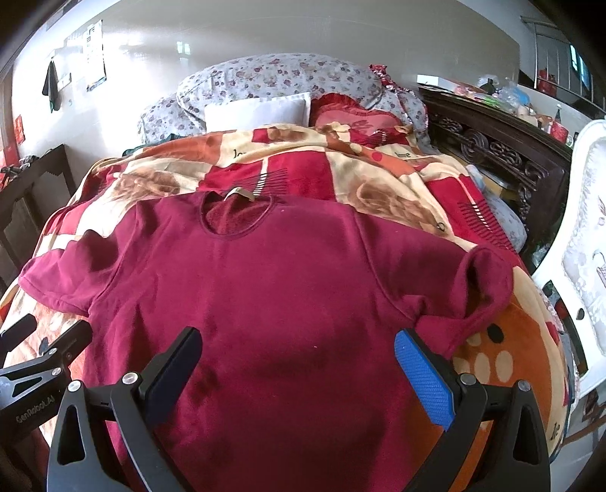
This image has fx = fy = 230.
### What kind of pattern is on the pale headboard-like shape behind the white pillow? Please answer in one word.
Floral

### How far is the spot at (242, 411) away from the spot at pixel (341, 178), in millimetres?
About 392 millimetres.

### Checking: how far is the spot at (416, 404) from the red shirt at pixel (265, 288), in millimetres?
Roughly 175 millimetres.

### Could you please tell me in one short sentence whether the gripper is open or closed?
The gripper is open.

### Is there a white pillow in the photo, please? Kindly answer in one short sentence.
Yes, there is a white pillow on the bed.

